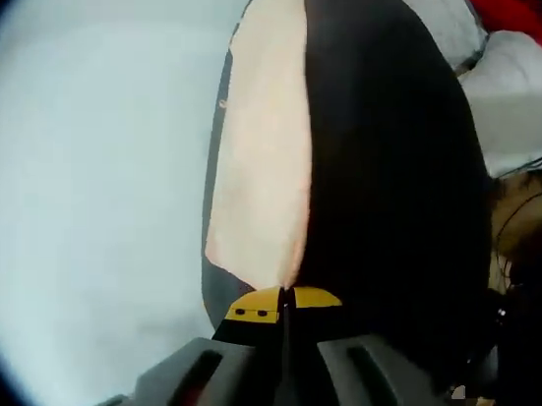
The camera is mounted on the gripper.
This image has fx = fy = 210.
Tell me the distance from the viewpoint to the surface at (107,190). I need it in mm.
About 528 mm from the camera.
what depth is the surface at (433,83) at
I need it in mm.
Close to 56 mm.
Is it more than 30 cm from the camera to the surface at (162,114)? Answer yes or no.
Yes
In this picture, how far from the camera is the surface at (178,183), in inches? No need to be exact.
Its depth is about 26 in.
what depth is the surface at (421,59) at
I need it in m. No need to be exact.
The camera is 0.06 m from the surface at (421,59).
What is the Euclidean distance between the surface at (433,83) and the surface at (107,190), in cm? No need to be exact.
77 cm or so.
